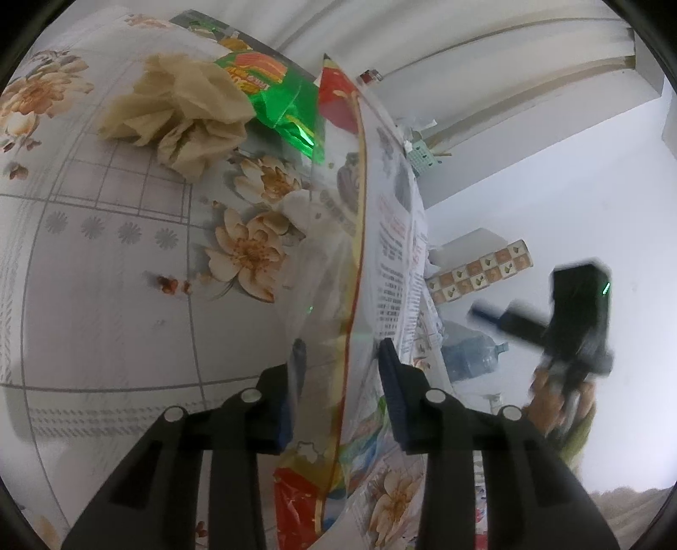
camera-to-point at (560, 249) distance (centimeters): 119.8
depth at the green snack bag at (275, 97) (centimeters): 19.9
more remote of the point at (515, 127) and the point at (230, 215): point at (515, 127)
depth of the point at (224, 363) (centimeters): 12.8
